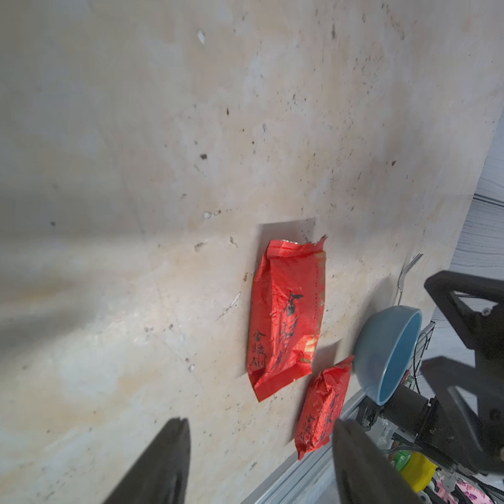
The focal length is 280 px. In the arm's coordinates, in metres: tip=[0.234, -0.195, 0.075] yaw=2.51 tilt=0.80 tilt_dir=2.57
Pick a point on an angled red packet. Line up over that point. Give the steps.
Angled red packet: at (287, 307)
Where the gripper would land: (159, 340)
Error right in the picture ≈ 0.068 m
Error up in the picture ≈ -0.003 m
Picture right, in the arm's axes = (cos(yaw), sin(yaw)) = (cos(2.51), sin(2.51)) = (-0.807, 0.590)
Picture up, in the arm's axes = (-sin(yaw), cos(yaw)) = (-0.590, -0.807)
Move = error right × picture right + error up × picture up = 0.068 × (-0.807, 0.590) + (-0.003) × (-0.590, -0.807) = (-0.053, 0.043) m
Goal = tip + move = (0.234, -0.195) + (-0.053, 0.043) = (0.181, -0.152) m
Distance to move = √((-0.053)² + 0.043²) = 0.068 m
Lined up before moving (within 0.02 m)? 0.068 ≥ 0.02, so no
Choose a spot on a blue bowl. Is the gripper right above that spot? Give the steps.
Blue bowl: at (388, 337)
Where the gripper would land: (159, 340)
Error right in the picture ≈ 0.234 m
Error up in the picture ≈ -0.106 m
Picture right, in the arm's axes = (cos(yaw), sin(yaw)) = (cos(2.51), sin(2.51)) = (-0.807, 0.590)
Picture up, in the arm's axes = (-sin(yaw), cos(yaw)) = (-0.590, -0.807)
Move = error right × picture right + error up × picture up = 0.234 × (-0.807, 0.590) + (-0.106) × (-0.590, -0.807) = (-0.126, 0.224) m
Goal = tip + move = (0.234, -0.195) + (-0.126, 0.224) = (0.108, 0.029) m
Distance to move = √((-0.126)² + 0.224²) = 0.257 m
Lined up (within 0.02 m)? 0.257 ≥ 0.02, so no
